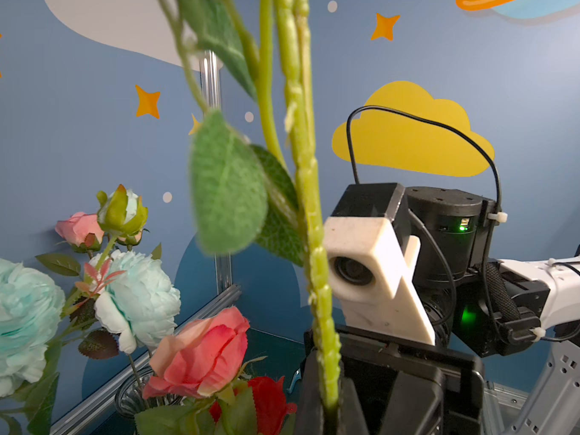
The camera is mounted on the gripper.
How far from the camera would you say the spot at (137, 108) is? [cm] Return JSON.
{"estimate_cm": 58.9}
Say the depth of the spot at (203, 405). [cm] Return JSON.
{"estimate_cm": 21.2}
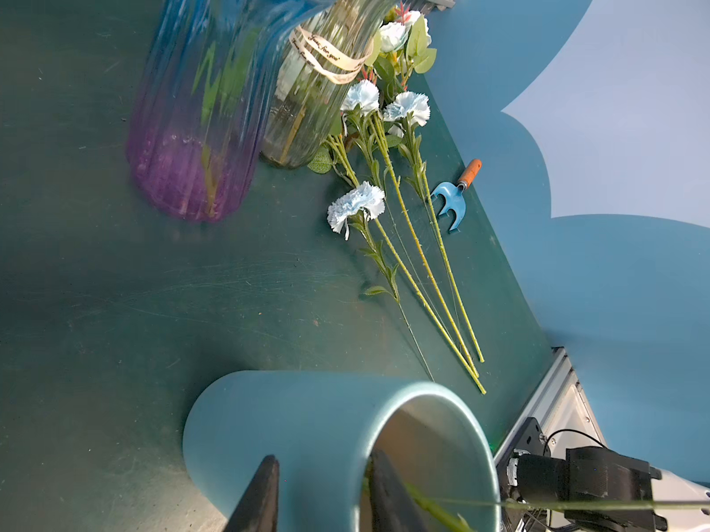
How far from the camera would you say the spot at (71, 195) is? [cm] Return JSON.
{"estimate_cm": 22.2}
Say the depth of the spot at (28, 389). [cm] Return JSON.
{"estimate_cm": 17.6}
